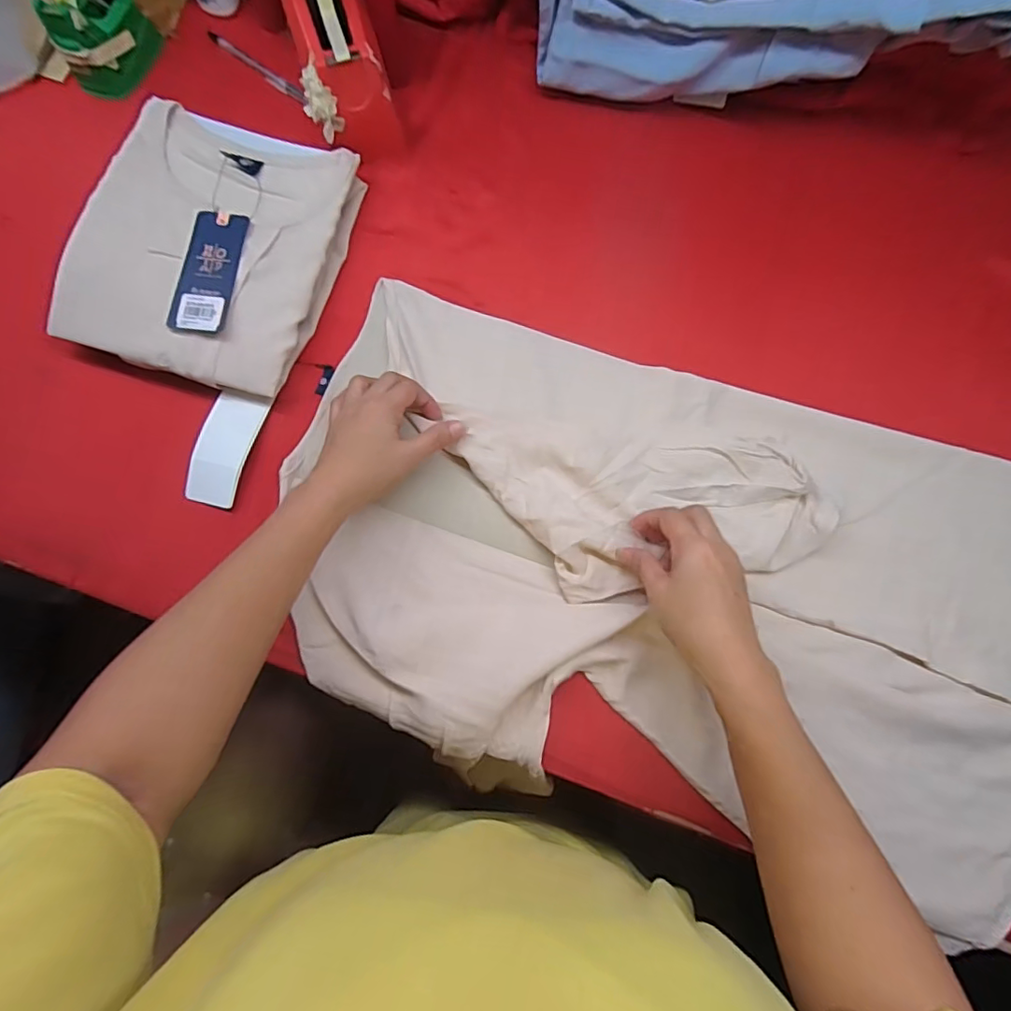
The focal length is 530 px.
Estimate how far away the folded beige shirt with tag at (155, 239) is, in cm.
48.4
